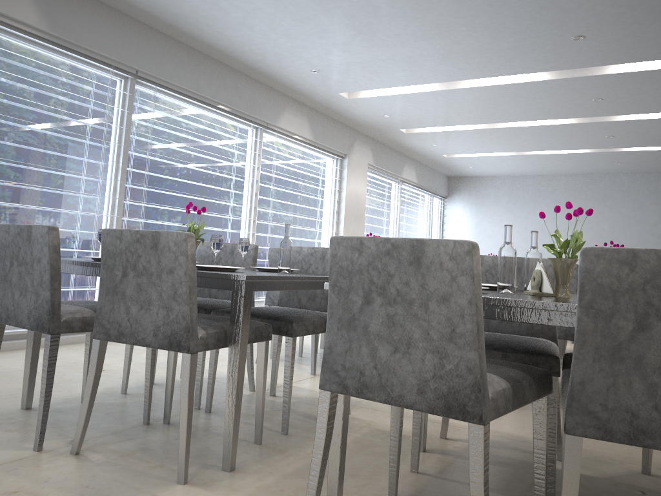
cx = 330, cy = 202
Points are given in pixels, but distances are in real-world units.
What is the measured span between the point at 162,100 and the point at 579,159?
659cm

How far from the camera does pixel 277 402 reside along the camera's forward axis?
2770mm

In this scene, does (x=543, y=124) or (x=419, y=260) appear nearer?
(x=419, y=260)

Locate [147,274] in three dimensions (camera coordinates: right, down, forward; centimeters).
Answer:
(-60, 23, 187)

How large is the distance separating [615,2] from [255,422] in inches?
135

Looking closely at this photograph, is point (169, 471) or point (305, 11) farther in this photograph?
point (305, 11)

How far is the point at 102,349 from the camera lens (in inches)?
77.0

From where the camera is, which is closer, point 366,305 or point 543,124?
point 366,305

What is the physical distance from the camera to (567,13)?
396 centimetres

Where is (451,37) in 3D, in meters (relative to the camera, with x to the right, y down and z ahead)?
(0.95, -1.30, 4.48)

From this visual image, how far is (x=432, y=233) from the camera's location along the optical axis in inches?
433

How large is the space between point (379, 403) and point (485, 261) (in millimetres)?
1005

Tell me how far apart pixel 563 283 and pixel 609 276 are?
55cm

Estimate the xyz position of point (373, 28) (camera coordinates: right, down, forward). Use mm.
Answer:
(331, -1350, 4407)

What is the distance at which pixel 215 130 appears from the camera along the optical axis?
220 inches

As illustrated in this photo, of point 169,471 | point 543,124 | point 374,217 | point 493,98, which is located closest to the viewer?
point 169,471

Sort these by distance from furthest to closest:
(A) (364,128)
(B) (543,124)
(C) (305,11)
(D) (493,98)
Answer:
(A) (364,128)
(B) (543,124)
(D) (493,98)
(C) (305,11)

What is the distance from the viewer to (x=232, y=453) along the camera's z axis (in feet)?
6.06

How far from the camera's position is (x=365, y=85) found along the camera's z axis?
19.2 feet

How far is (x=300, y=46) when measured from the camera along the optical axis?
489 centimetres

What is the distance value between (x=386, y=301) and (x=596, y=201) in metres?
9.79

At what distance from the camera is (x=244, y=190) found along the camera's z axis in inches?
236

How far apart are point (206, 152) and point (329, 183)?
2392mm
